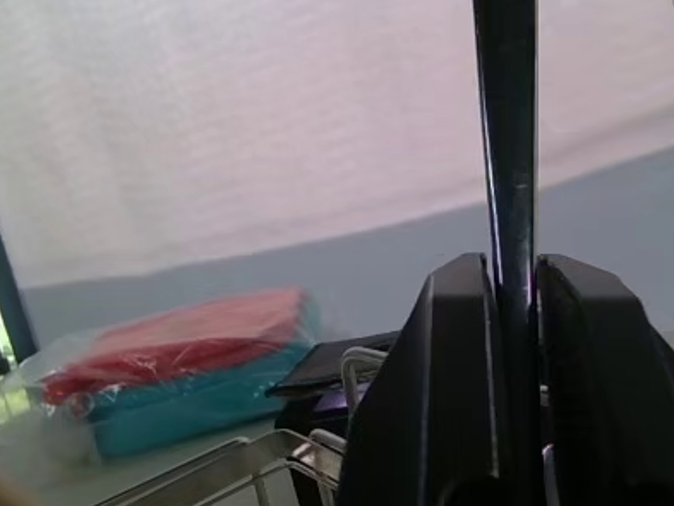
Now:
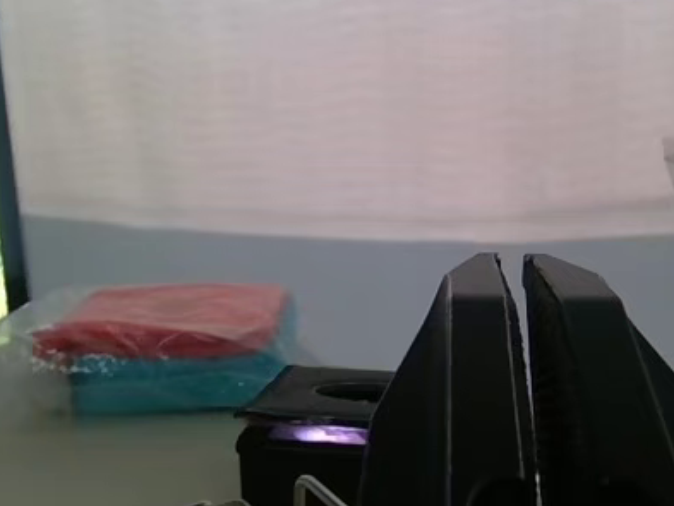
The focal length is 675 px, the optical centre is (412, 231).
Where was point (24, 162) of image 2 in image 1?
[11, 235]
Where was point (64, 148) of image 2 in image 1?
[48, 211]
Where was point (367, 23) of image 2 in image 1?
[325, 3]
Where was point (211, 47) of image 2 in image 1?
[173, 69]
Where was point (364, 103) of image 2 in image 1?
[340, 87]
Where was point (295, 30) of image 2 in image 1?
[254, 29]
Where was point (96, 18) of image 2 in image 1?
[53, 70]
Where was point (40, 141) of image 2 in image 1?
[22, 210]
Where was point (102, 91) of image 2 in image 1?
[73, 143]
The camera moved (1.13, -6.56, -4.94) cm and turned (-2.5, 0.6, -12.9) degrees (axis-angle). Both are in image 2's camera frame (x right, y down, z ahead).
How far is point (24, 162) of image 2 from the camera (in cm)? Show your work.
Match in image 1: (11, 235)
Lens distortion: small
Corrected for the turn = (11, 235) rotated by (2.5, -0.6, 12.9) degrees = (13, 114)
Disparity in y = 114 - 162 = -48 px
Pixels from centre = 114 - 231 = -117 px
Depth = (focal length * move down - pixels from centre * move ahead) / disparity = (675 * (-6.56) - (-117) * (-4.94)) / (-48) = (-4428 - 577.98) / (-48) = -5005.98 / (-48) = 104.3 cm
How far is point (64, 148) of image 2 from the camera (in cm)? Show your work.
Match in image 1: (48, 211)
Lens distortion: small
Corrected for the turn = (48, 211) rotated by (2.5, -0.6, 12.9) degrees = (54, 99)
Disparity in y = 99 - 148 = -49 px
Pixels from centre = 99 - 231 = -132 px
Depth = (focal length * move down - pixels from centre * move ahead) / disparity = (675 * (-6.56) - (-132) * (-4.94)) / (-49) = (-4428 - 652.08) / (-49) = -5080.08 / (-49) = 103.7 cm
